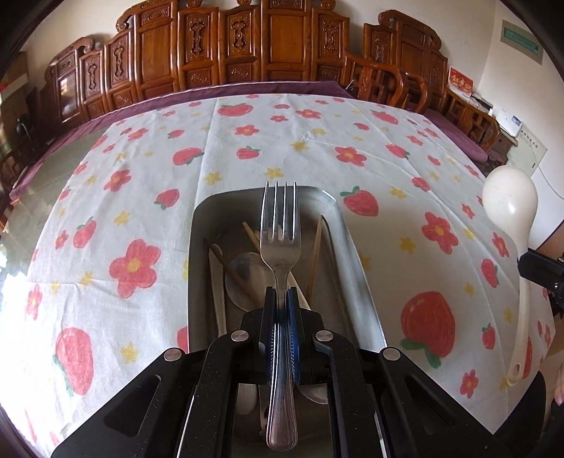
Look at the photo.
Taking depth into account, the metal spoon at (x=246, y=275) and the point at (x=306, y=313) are 0.101 meters apart.
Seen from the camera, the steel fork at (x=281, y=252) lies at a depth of 0.142 meters.
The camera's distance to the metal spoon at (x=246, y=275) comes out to 0.190 meters.
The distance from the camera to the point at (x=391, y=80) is 0.596 meters.
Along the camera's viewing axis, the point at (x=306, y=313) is 0.098 meters out.
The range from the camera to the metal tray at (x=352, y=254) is 0.157 meters.
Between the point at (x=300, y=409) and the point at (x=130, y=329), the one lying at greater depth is the point at (x=130, y=329).
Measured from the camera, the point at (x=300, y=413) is 0.129 meters away.
